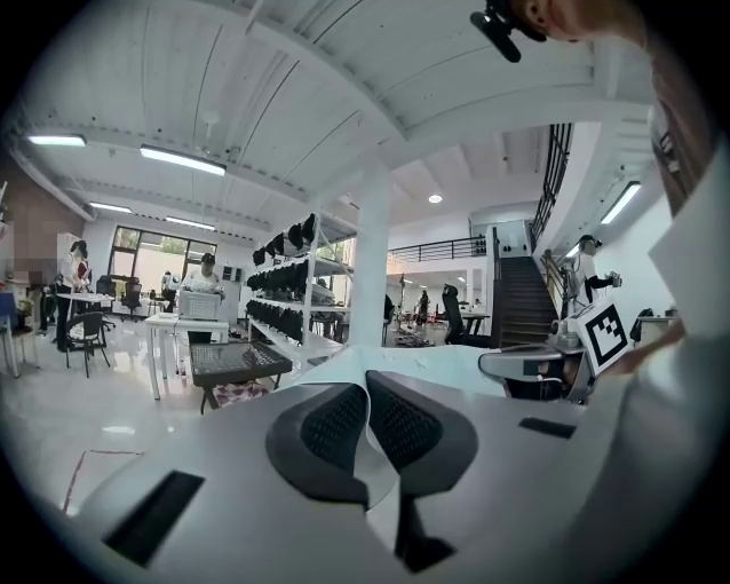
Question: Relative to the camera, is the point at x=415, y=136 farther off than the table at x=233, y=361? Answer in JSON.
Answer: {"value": true}

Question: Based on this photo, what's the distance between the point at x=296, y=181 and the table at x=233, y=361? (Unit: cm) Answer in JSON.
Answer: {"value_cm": 271.7}

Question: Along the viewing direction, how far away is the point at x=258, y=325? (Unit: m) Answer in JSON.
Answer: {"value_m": 2.327}

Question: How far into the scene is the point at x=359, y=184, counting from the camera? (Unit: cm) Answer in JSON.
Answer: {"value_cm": 206.6}

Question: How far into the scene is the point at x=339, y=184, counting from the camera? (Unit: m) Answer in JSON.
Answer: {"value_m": 2.127}

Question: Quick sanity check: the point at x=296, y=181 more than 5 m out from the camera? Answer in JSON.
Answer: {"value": false}

